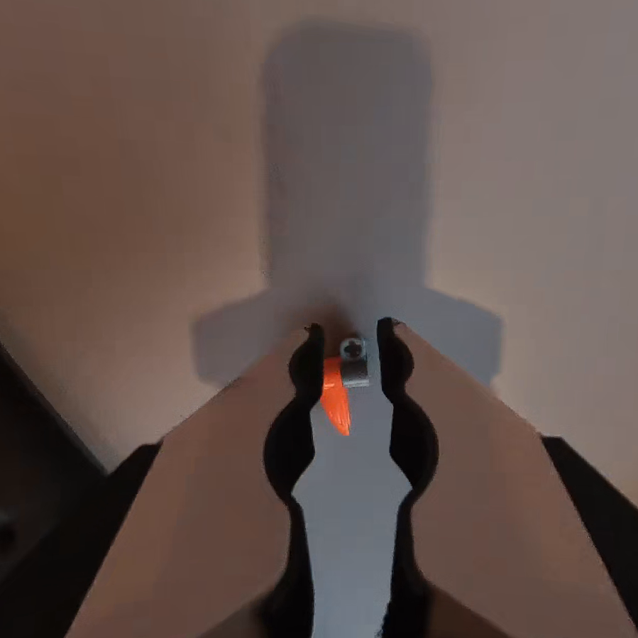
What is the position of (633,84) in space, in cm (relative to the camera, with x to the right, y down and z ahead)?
(9.3, -6.8, 17.1)

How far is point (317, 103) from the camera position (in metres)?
0.178

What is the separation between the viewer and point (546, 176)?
0.572 ft

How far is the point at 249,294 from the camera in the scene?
184 mm

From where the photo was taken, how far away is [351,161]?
17.9 centimetres

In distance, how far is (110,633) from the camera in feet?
0.211

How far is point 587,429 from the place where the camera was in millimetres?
178

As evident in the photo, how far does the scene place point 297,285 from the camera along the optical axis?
0.600 feet

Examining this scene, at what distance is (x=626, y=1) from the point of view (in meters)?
0.169

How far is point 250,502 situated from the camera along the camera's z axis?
82 millimetres
